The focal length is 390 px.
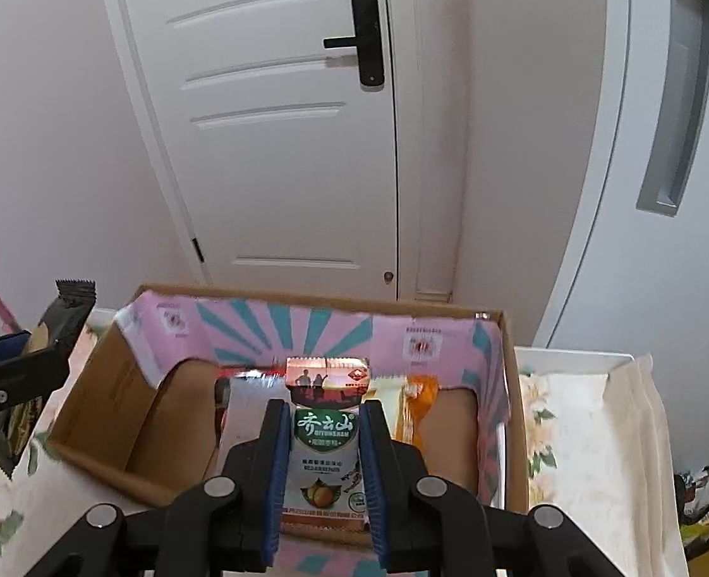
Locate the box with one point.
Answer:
(384, 339)

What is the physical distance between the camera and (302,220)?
126.4 cm

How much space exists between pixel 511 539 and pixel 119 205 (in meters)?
1.268

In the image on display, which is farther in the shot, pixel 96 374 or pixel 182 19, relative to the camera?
pixel 182 19

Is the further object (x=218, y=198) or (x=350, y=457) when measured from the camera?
(x=218, y=198)

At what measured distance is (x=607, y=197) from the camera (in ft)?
0.811

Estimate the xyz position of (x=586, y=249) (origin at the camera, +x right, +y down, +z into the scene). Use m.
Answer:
(0.194, -0.035, 0.281)

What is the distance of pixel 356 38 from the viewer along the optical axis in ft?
2.743

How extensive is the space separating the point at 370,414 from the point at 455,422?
23.2 cm

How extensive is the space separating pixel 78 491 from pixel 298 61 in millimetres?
1041

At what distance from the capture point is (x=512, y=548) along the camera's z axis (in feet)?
0.201

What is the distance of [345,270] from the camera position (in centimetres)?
138.2

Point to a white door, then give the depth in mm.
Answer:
(270, 92), 983 mm

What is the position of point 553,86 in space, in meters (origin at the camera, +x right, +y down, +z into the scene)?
(0.185, -0.186, 0.288)

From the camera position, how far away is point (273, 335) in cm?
32.2

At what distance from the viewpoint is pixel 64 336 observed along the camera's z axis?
0.138m

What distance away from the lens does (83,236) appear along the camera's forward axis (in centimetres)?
89.5

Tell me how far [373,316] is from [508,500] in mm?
159

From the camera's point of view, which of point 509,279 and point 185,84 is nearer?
point 509,279
